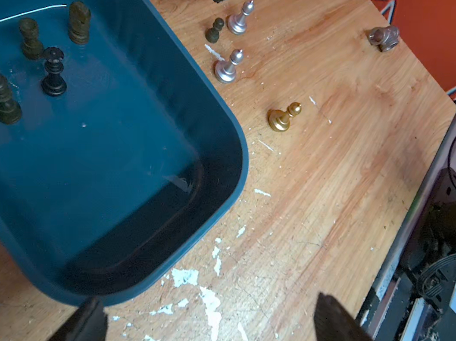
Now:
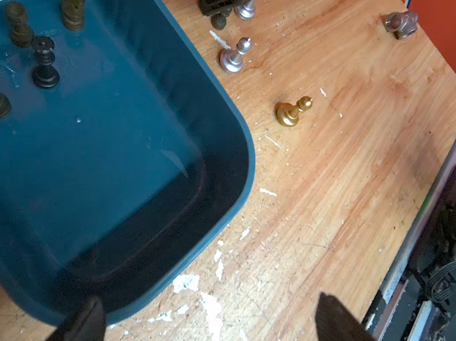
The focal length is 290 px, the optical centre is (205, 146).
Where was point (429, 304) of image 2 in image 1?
[421, 301]
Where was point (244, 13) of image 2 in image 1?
[236, 29]
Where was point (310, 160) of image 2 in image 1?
[301, 163]
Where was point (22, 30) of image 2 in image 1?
[33, 43]
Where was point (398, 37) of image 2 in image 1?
[381, 49]
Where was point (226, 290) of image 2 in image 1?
[224, 285]
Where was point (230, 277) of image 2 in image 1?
[228, 273]
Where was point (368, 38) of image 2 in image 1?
[354, 51]
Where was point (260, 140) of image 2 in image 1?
[254, 144]
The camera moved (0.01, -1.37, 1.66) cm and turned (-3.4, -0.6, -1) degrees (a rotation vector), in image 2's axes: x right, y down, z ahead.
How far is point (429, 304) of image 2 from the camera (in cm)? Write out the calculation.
Same point in image 1: (421, 301)
Lens distortion: small, but non-square pixels can throw off triangulation
Depth ≈ 31.5 cm
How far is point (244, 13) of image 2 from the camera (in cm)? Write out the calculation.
Same point in image 1: (236, 29)
Lens distortion: small, but non-square pixels can throw off triangulation
Depth ≈ 31.9 cm
